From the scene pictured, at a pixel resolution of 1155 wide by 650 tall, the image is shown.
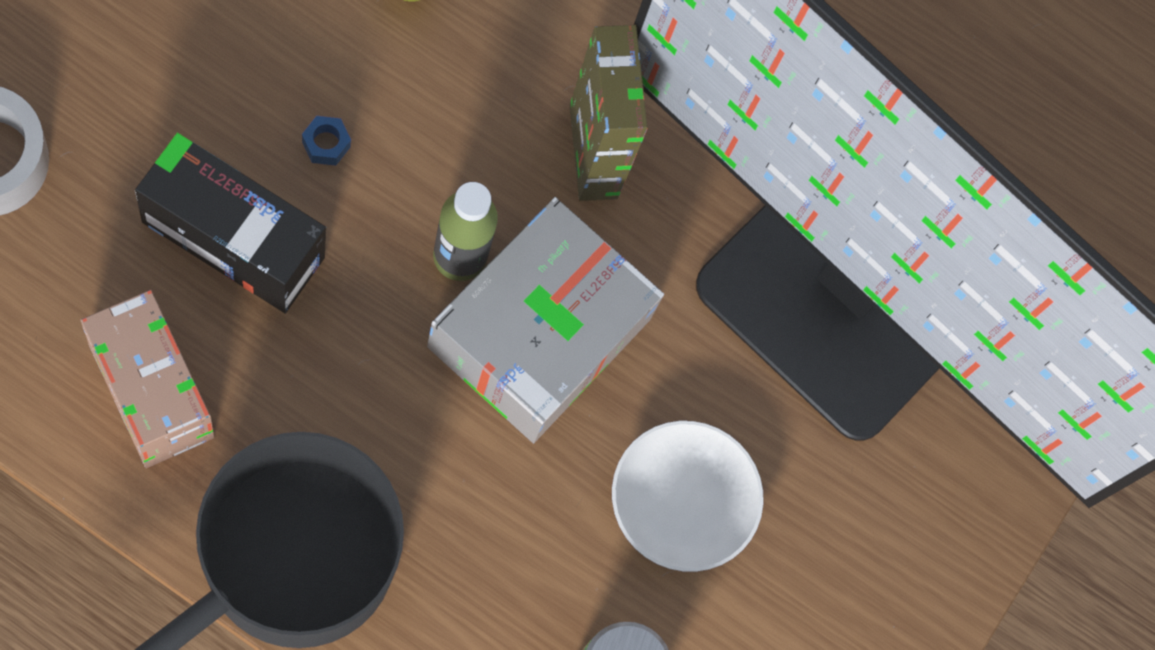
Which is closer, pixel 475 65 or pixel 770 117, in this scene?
pixel 770 117

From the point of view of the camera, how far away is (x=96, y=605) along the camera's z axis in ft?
8.255

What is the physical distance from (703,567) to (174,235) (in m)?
0.548

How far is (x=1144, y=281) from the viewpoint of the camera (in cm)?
206.0

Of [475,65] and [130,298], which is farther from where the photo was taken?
[475,65]

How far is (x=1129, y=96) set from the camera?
6.930ft

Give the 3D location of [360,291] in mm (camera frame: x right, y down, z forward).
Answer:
(-195, -30, 1964)

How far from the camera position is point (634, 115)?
1847 millimetres

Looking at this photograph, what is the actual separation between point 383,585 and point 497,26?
53.8 cm

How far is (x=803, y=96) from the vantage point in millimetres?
1742

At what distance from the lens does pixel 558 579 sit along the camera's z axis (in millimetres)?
1913

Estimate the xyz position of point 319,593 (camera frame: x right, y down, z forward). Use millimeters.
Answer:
(-221, 231, 1880)

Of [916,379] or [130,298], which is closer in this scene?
[130,298]

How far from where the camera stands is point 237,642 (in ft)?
8.281

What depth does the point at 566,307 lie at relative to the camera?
189.6 cm

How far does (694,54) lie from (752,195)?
0.780ft

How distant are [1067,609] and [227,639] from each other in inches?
39.68

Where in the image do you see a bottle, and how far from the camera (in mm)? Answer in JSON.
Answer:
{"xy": [465, 233], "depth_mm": 1865}
